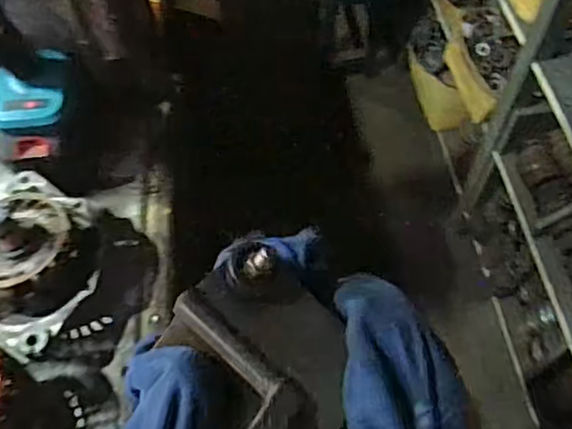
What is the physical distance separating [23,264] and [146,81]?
24.4 cm

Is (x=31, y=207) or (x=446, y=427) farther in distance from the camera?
(x=31, y=207)

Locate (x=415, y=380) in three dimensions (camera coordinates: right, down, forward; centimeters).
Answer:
(5.6, 6.7, 25.9)

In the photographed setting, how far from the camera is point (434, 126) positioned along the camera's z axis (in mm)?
1643

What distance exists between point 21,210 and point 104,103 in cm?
14.9

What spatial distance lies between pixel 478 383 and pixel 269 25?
4.127 feet

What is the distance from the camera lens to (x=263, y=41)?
195.5cm

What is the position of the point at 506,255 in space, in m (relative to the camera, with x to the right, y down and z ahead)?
(0.529, 0.091, 1.383)

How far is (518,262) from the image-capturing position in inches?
53.02

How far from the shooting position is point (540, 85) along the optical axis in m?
0.998

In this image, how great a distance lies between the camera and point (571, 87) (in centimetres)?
98.5

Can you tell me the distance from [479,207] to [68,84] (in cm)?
109.3

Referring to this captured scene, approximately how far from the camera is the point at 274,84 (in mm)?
1984

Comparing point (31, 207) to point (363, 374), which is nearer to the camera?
point (363, 374)

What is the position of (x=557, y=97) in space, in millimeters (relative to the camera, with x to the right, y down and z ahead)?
(486, -208, 976)

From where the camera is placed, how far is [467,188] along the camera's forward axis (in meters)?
1.485

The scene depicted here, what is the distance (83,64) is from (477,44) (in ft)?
3.184

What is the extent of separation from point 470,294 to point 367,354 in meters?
1.333

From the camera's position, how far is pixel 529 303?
4.353 feet

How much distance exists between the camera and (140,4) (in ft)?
2.049
